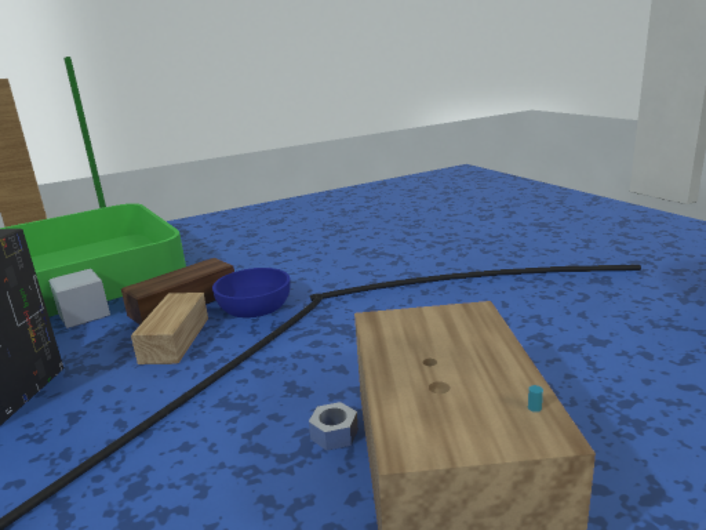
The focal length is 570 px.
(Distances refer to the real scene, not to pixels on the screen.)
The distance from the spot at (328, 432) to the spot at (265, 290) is 177 millimeters.
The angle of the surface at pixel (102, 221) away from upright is 0 deg.
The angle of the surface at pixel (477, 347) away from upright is 90 deg.
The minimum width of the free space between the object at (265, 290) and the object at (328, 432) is 120 millimeters.
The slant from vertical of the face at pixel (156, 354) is 0 deg.
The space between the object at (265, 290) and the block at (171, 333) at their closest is 8 millimeters.
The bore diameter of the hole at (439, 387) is 8 millimeters.
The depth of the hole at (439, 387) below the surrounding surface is 3 millimeters.
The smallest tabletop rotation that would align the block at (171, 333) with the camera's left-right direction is 86 deg.
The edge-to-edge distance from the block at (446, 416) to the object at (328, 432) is 3 millimeters.
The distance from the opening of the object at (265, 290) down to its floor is 13 millimeters.
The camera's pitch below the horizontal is 22 deg.
